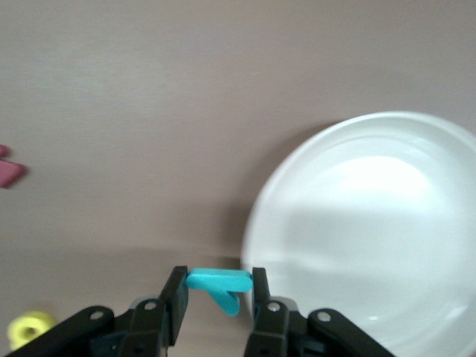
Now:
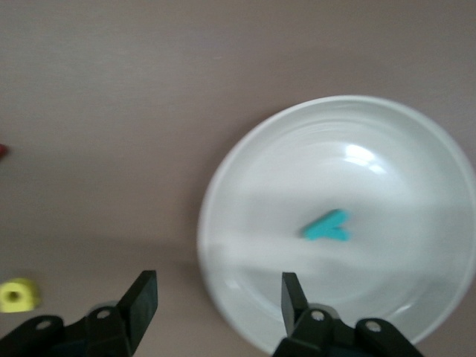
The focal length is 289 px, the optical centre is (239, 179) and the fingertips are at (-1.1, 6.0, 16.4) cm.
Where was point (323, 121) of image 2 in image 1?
[363, 137]
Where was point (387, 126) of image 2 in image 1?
[425, 142]
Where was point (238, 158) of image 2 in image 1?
[286, 172]
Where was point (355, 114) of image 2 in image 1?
[394, 130]
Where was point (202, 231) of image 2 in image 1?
[249, 247]
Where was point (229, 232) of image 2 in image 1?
[272, 248]
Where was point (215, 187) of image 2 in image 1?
[263, 200]
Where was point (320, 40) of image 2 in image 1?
[358, 57]
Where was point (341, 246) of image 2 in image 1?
[377, 261]
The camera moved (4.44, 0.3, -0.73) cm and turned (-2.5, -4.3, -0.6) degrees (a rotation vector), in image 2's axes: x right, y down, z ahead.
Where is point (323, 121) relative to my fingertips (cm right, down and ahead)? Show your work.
In image 1: (363, 137)
Lens distortion: small
Without the rotation = (363, 137) rotated by (2.5, 4.3, 0.6) degrees = (391, 124)
Shift in x = 391 − 323 = 68 px
Pixels from centre = 391 − 239 = 152 px
Depth = (focal length × move right − pixels from centre × move ahead) / shift = (289 × 4.44 − 152 × (-0.73)) / 68 = (1283.16 − (-110.96)) / 68 = 1394.12 / 68 = 20.5 cm
Right of the camera = (x − centre x) × depth / focal length = (323 − 239) × 20.5 / 289 = 6.0 cm
Down from the camera = (y − centre y) × depth / focal length = (121 − 179) × 20.5 / 289 = -4.1 cm
Offset = (right, down, depth) − fingertips = (6.0, -4.1, 20.5) − (-1.1, 6.0, 16.4) = (7.1, -10.1, 4.1) cm
If I closed now, would that point be between the fingertips? no
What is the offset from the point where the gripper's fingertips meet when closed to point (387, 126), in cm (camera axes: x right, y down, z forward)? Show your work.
In image 1: (425, 142)
Lens distortion: small
Without the rotation = (425, 142) rotated by (2.5, 4.3, 0.6) degrees = (459, 129)
Shift in x = 459 − 387 = 72 px
Pixels from centre = 459 − 239 = 220 px
Depth = (focal length × move right − pixels from centre × move ahead) / shift = (289 × 4.44 − 220 × (-0.73)) / 72 = (1283.16 − (-160.6)) / 72 = 1443.76 / 72 = 20.1 cm
Right of the camera = (x − centre x) × depth / focal length = (387 − 239) × 20.1 / 289 = 10.3 cm
Down from the camera = (y − centre y) × depth / focal length = (126 − 179) × 20.1 / 289 = -3.7 cm
Offset = (right, down, depth) − fingertips = (10.3, -3.7, 20.1) − (-1.1, 6.0, 16.4) = (11.4, -9.7, 3.7) cm
If I closed now, would that point be between the fingertips? no
